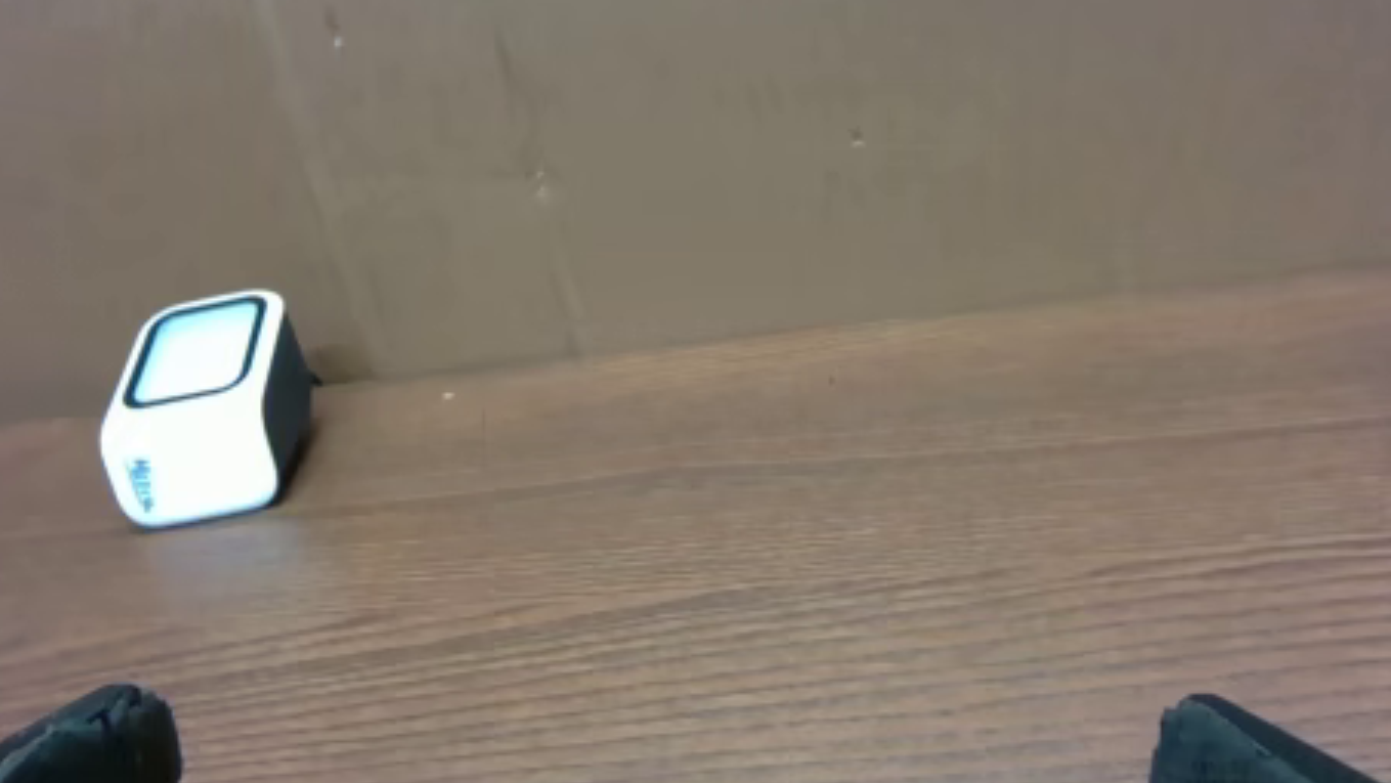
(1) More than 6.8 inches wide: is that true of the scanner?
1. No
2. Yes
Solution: 1
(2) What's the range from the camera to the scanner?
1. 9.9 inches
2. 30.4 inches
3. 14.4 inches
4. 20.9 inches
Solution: 4
